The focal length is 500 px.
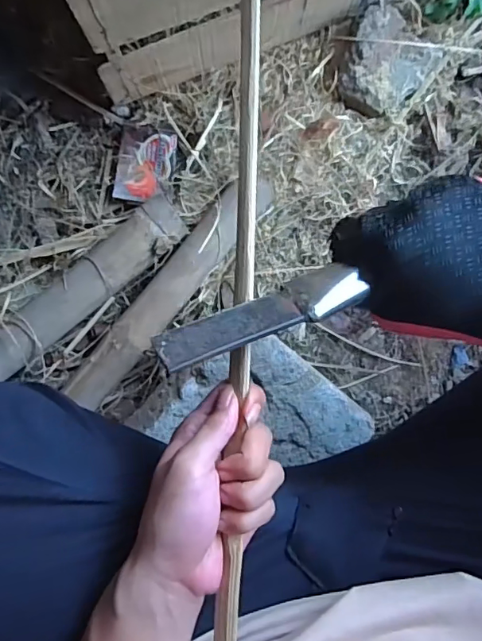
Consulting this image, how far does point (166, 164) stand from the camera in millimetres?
581

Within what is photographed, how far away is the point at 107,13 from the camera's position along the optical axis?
408mm

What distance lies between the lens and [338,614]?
0.306 metres

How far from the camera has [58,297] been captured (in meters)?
0.549

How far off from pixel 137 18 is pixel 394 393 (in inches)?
18.83

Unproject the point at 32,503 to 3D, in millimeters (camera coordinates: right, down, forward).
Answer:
(-129, 115, 303)

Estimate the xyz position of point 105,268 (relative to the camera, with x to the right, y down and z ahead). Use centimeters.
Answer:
(-14.9, -5.4, 54.7)

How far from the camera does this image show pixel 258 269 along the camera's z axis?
0.595 m

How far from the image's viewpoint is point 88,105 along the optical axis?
595 mm

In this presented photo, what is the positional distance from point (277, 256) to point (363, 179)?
0.427 feet

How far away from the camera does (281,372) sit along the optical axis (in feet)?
1.587

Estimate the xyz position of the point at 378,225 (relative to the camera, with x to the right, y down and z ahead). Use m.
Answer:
(0.084, -0.057, 0.308)

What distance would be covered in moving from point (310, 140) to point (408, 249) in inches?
12.77

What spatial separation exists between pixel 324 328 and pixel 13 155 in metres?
0.423

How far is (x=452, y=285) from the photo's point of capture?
298 millimetres

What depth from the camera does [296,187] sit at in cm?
58.8

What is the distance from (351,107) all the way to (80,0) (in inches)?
12.65

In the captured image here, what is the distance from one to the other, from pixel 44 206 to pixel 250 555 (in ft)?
1.526
